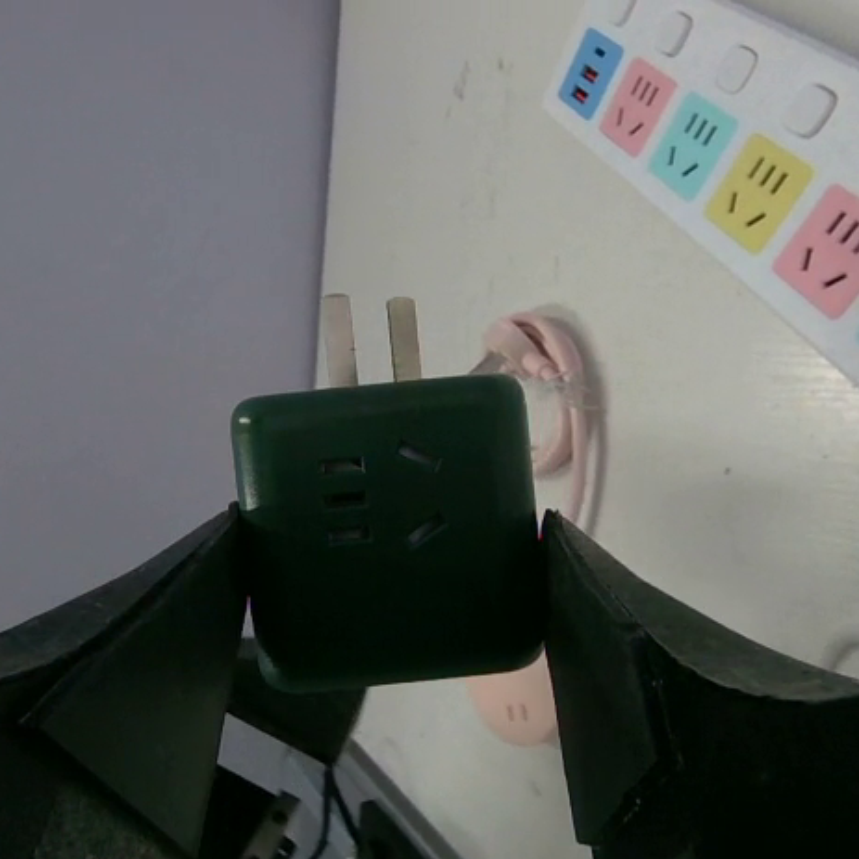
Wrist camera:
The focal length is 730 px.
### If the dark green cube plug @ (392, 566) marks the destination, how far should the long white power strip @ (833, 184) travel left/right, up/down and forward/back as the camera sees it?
Left: 14.3 cm, down: 10.9 cm, back: 10.7 cm.

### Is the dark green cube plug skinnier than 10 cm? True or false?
True.

